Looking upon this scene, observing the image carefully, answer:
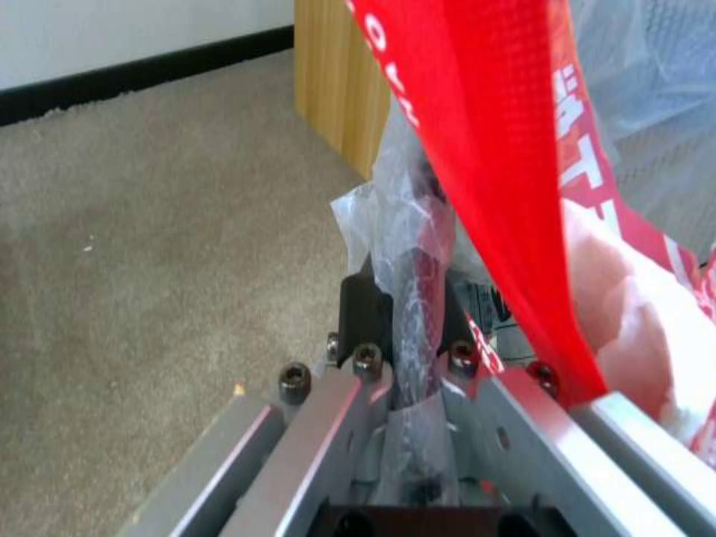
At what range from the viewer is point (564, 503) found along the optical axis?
6.7cm

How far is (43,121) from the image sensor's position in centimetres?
73.5

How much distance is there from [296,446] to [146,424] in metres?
0.446

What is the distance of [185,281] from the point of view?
55.5 cm

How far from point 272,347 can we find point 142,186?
1.229ft

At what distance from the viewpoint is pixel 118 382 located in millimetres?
454

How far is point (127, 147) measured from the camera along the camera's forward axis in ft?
2.376

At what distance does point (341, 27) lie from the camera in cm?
66.9

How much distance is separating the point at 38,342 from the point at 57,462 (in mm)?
146

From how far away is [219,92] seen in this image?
891 mm

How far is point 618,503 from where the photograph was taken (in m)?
0.060

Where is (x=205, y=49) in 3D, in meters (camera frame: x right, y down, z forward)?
(-0.390, -0.420, 0.912)

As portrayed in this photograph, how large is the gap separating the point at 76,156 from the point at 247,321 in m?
0.469

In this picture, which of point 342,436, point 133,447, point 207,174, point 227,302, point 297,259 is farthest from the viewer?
point 207,174

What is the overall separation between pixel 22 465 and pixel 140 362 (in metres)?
0.134

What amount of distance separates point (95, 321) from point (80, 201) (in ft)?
0.734

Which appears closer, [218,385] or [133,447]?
[133,447]

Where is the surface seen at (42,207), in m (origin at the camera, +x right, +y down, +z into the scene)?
(-0.537, -0.080, 0.607)

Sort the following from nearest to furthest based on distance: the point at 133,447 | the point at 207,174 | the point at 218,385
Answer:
the point at 133,447 < the point at 218,385 < the point at 207,174

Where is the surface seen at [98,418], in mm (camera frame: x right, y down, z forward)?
(-310, 131, 427)

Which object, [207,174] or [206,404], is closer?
[206,404]

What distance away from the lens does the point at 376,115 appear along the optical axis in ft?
2.216

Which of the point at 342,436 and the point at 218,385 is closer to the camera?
the point at 342,436
